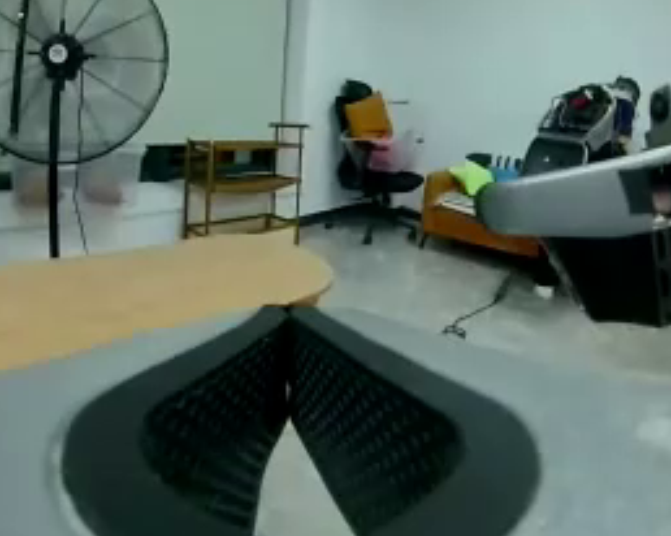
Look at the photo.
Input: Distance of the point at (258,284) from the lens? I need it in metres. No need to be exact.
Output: About 1.07 metres
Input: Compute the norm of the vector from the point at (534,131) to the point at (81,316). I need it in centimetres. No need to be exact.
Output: About 289 centimetres
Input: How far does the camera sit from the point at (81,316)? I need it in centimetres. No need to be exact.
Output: About 78 centimetres
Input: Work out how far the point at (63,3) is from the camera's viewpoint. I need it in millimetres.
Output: About 931 millimetres
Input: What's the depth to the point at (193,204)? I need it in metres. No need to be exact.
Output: About 2.11 metres
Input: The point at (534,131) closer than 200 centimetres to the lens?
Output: No
